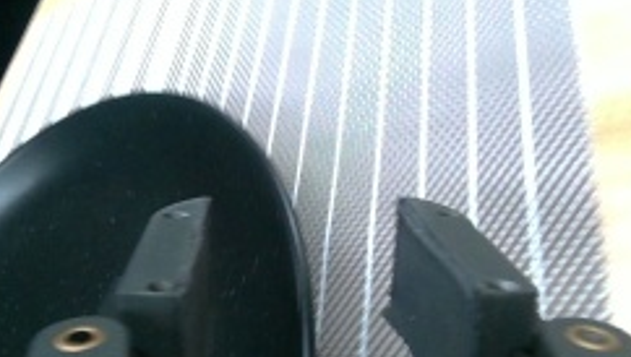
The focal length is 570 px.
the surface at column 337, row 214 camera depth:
15.5cm
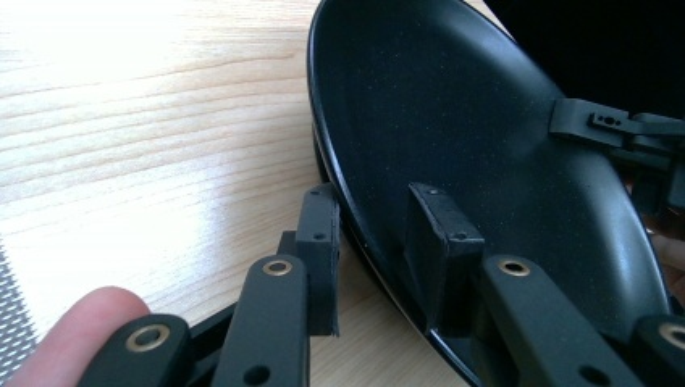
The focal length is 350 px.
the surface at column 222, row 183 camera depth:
14.8cm
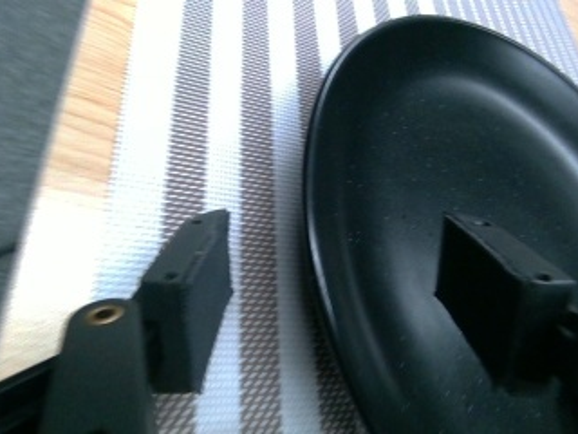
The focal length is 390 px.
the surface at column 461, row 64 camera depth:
17.1cm
